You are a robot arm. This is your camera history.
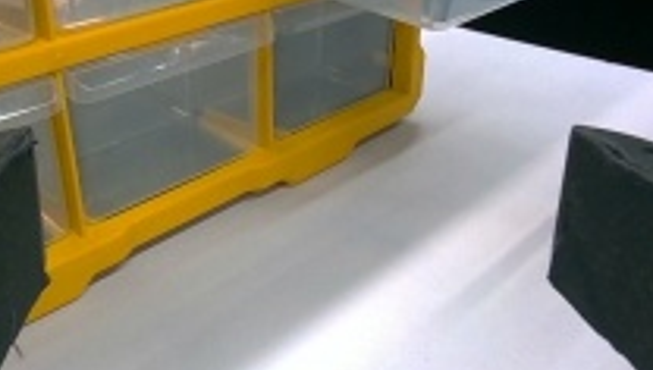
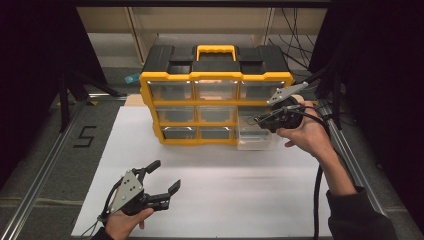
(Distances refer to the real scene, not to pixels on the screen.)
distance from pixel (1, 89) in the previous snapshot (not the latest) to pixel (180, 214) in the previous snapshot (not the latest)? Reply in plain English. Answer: Looks like 119 mm.
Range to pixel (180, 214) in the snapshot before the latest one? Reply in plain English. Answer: Maybe 340 mm.
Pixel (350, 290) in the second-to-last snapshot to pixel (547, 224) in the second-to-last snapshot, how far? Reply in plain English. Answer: Estimated: 123 mm.
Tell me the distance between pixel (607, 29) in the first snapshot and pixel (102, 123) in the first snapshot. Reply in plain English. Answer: Estimated: 960 mm.
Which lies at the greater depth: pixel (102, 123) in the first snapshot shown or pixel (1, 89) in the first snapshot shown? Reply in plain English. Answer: Pixel (102, 123) in the first snapshot shown.
